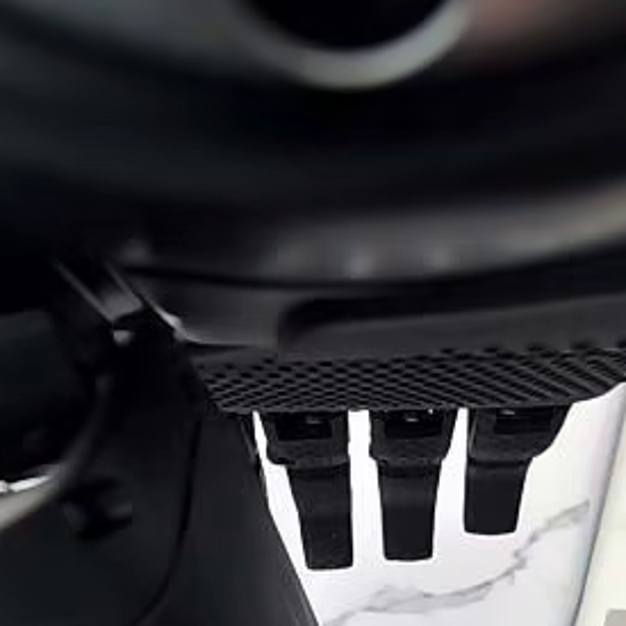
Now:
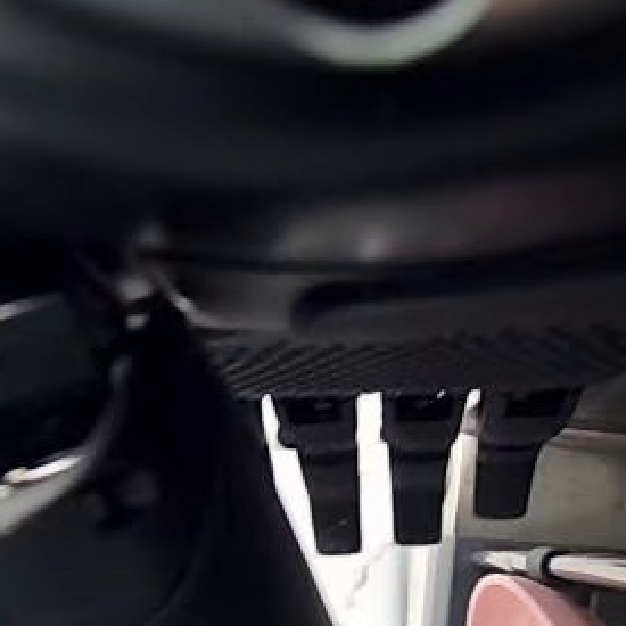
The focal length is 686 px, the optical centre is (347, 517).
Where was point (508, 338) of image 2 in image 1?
on the gripper
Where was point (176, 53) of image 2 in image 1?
on the gripper
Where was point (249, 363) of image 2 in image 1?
on the gripper
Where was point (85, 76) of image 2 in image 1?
on the gripper
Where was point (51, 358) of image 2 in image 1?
on the gripper
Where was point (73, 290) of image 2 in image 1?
on the gripper
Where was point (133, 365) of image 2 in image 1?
on the gripper
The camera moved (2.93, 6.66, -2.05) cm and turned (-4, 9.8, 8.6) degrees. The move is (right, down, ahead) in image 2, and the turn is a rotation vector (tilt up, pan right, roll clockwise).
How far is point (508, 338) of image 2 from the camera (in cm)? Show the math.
Match in image 1: it moves with the camera, so can't triangulate
Depth by eye ~ 6.9 cm
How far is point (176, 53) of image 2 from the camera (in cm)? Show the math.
Match in image 1: it moves with the camera, so can't triangulate
Depth by eye ~ 4.4 cm
